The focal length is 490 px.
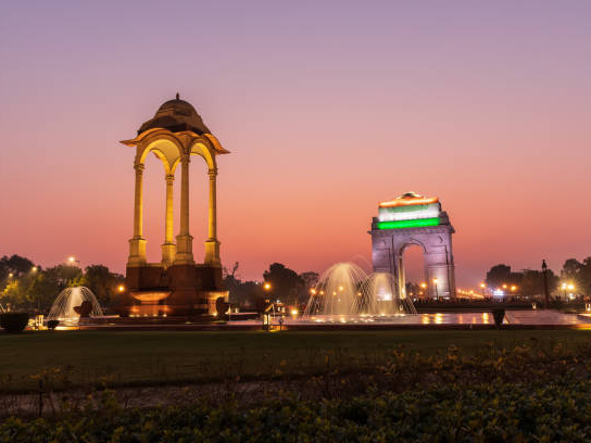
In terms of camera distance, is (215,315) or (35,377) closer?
(35,377)

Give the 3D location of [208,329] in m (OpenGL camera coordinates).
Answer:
(-4.76, -5.88, -26.35)

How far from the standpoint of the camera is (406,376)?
9.23 meters

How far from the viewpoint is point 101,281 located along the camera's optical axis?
215 feet

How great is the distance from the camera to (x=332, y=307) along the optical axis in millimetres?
54882

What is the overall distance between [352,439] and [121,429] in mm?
2367

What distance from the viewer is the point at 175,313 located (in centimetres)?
3450

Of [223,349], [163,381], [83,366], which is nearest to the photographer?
[163,381]

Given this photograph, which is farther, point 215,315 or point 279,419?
point 215,315

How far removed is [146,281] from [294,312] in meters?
13.9

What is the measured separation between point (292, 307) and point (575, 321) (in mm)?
29279

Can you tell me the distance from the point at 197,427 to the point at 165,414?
481 mm

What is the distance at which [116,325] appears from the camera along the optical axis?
3089 cm

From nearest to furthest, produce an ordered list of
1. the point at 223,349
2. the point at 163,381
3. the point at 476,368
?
the point at 476,368
the point at 163,381
the point at 223,349

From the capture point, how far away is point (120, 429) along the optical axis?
16.2 feet

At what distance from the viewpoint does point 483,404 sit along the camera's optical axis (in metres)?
5.75

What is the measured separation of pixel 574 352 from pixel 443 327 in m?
11.2

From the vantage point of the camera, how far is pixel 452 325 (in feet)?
79.5

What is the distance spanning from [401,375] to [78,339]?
60.0 feet

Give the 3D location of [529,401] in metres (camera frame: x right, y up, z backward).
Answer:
(2.72, -2.09, -5.73)

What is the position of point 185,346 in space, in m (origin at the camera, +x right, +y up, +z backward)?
(-4.02, -4.57, -17.62)

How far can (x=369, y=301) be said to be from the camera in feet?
197

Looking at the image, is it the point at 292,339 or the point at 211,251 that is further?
the point at 211,251
